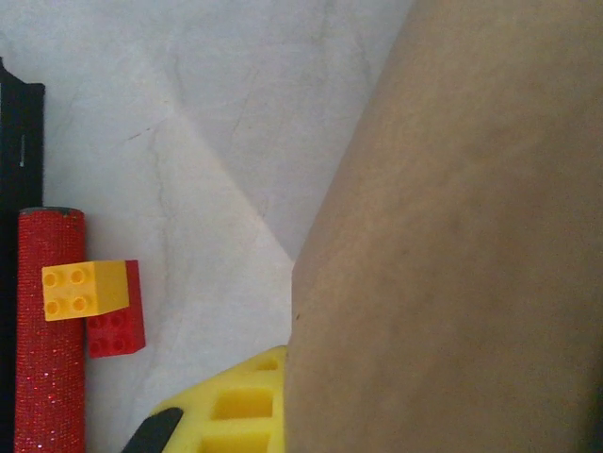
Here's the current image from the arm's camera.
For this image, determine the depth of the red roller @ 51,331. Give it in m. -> That's 0.234m.
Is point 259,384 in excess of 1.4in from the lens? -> yep
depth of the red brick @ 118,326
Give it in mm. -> Its depth is about 248mm.
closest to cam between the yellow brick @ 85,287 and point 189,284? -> The yellow brick @ 85,287 sits closer.
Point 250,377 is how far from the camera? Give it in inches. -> About 2.9in from the camera.
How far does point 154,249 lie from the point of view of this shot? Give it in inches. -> 10.7in, roughly.
